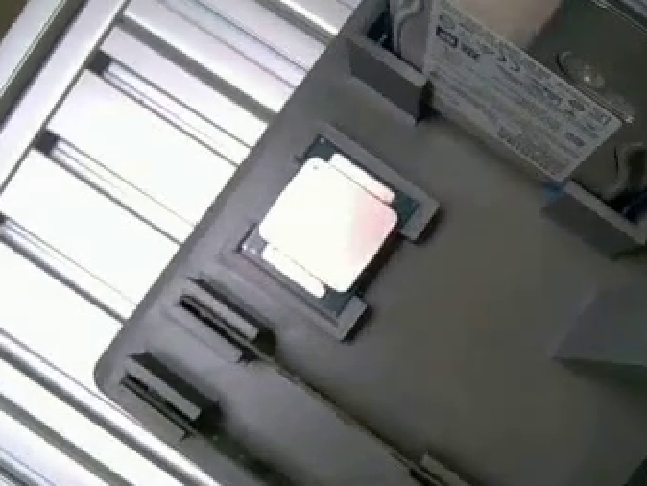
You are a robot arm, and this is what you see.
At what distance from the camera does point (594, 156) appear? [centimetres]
It's roughly 23.1 centimetres from the lens.

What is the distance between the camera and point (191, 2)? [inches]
13.0 inches or so.

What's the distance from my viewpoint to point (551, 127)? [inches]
Roughly 9.2 inches from the viewpoint.

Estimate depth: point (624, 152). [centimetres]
About 21.5 centimetres from the camera.

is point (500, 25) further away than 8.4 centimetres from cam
yes

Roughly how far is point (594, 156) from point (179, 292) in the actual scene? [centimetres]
They're about 15.1 centimetres apart.

